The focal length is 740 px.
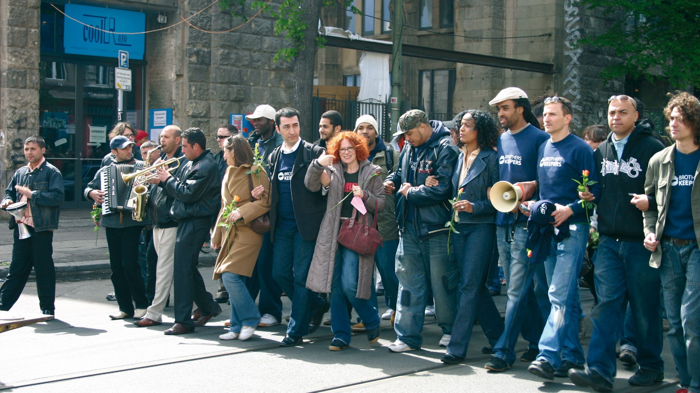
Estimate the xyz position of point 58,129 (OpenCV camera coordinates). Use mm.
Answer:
(-6556, -1502, 16703)

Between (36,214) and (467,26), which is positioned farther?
(467,26)

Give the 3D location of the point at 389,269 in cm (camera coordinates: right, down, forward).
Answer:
(41, 77, 784)

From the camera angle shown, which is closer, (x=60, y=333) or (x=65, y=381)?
(x=65, y=381)

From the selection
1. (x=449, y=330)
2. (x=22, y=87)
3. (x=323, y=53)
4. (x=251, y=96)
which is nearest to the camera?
(x=449, y=330)

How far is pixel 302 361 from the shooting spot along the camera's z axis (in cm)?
620

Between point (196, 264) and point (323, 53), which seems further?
point (323, 53)

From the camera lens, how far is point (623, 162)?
18.1ft

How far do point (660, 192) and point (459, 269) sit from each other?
5.91ft

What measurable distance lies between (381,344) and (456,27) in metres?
19.9

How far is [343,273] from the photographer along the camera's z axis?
6.59 meters

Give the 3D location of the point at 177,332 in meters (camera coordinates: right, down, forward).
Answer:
(-1.65, 1.30, 7.12)

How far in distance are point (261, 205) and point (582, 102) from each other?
1884 cm

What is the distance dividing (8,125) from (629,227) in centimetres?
1281

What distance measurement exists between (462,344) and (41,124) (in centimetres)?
1320

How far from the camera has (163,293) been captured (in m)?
7.54

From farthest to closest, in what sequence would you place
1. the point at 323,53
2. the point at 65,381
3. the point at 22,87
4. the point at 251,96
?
1. the point at 323,53
2. the point at 251,96
3. the point at 22,87
4. the point at 65,381

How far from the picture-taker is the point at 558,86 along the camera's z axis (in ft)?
78.0

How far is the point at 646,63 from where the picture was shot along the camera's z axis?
20.9 m

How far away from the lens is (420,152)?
6.62 meters

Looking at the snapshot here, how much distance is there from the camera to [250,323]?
22.7ft

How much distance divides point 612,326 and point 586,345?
4.64 feet

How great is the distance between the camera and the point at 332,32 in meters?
19.2
